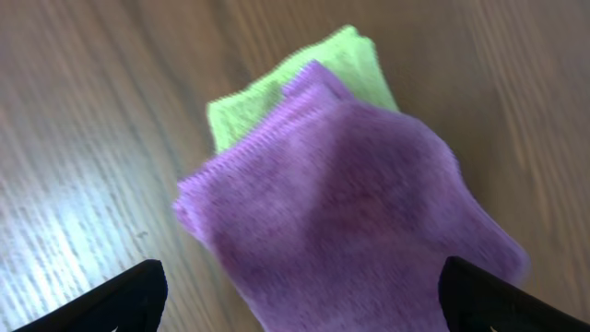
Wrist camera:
Question: Range to point (404, 228)?
Answer: 15.4 cm

Question: Compute the depth of point (208, 313) in camera coordinates.
Answer: 18.6 cm

Question: Tell me the distance from the camera to point (542, 148).
Answer: 26.7 cm

